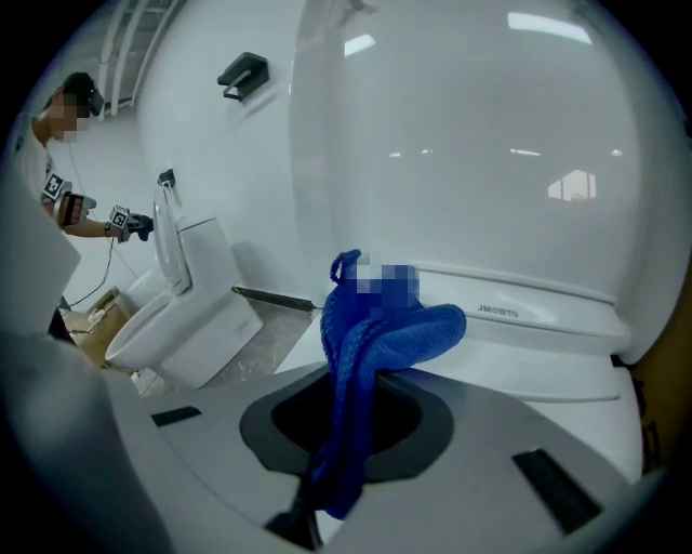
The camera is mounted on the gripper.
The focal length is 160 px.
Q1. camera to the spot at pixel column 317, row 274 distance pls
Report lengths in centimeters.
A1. Roughly 17.6 centimeters

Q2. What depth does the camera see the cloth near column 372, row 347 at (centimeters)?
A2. Roughly 8.6 centimeters

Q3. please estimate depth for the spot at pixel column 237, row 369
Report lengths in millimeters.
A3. Roughly 606 millimeters

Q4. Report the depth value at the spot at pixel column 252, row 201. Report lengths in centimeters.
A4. Roughly 63.1 centimeters

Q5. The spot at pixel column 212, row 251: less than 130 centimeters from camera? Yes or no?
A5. Yes

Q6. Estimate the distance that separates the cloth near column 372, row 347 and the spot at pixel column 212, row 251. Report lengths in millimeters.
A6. Roughly 784 millimeters

